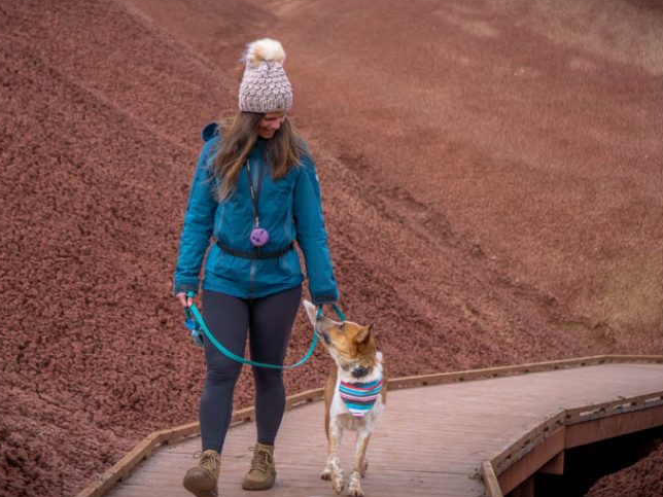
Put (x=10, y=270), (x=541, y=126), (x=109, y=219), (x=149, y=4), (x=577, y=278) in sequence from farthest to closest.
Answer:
(x=149, y=4) > (x=541, y=126) > (x=577, y=278) > (x=109, y=219) > (x=10, y=270)

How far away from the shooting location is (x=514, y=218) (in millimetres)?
21815

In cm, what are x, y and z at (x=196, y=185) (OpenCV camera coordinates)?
(-76, -35, 505)

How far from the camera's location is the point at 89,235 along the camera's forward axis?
11099 millimetres

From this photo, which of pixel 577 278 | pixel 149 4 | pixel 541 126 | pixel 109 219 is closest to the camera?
pixel 109 219

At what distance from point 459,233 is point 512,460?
13.8m

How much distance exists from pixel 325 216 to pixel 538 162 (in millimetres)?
9741

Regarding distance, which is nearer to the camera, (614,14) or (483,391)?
(483,391)

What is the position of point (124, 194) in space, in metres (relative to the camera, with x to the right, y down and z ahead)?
(-2.87, -0.74, 12.38)

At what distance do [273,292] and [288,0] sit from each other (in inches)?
1344

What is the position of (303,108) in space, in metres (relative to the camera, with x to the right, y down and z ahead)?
(-0.80, -3.97, 25.54)

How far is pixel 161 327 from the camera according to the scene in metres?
10.1

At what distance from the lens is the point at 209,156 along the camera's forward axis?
4.97m

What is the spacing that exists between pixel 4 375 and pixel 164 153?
23.3ft

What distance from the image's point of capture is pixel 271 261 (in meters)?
5.01

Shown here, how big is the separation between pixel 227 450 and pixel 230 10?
2809 centimetres

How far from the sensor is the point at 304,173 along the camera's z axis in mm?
5138

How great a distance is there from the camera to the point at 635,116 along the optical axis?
25899mm

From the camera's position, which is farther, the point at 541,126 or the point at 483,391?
the point at 541,126

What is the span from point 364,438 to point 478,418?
149 inches

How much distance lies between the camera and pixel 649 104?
26492 mm

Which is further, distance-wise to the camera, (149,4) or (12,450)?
(149,4)

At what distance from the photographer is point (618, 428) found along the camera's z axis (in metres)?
10.4
